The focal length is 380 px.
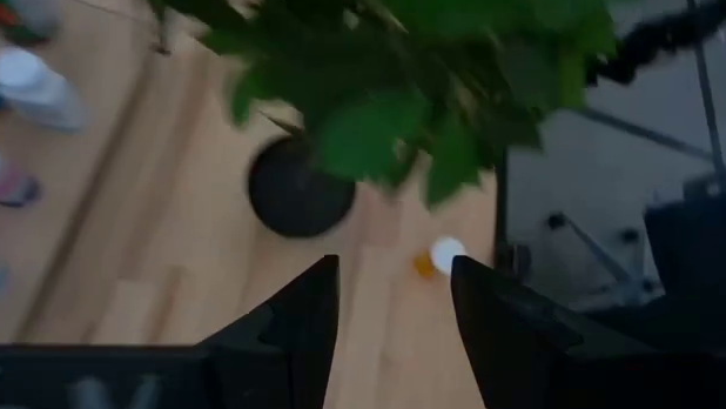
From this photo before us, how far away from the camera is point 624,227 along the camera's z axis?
1.67 m

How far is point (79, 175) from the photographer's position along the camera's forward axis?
1.339 ft

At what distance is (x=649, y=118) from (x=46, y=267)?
7.879ft

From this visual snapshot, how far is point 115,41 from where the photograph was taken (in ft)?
1.52

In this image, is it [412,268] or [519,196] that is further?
[519,196]

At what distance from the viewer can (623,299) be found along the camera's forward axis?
1366mm

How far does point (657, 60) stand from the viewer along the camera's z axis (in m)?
0.70

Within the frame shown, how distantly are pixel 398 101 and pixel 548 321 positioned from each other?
93 millimetres

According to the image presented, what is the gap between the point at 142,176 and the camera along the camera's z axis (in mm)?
468

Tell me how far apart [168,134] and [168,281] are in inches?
7.48

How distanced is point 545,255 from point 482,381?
1611 millimetres

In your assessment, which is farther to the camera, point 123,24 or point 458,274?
point 123,24

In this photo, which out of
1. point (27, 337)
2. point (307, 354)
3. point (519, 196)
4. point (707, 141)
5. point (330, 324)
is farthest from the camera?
point (707, 141)

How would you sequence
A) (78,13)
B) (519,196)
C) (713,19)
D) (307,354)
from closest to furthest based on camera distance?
1. (307,354)
2. (78,13)
3. (713,19)
4. (519,196)

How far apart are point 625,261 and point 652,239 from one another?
18.81 inches

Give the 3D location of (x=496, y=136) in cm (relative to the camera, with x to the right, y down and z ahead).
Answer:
(5.2, -2.6, 14.9)

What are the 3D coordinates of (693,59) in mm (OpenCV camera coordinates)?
(1892, -830, 2156)

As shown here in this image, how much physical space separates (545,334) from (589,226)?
5.973 feet

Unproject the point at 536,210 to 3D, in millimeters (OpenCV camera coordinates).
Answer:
(721, 27, 1574)

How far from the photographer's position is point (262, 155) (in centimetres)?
41.5

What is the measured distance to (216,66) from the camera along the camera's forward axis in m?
0.54

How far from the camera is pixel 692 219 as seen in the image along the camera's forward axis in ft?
3.64

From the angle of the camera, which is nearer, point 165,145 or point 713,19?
point 165,145
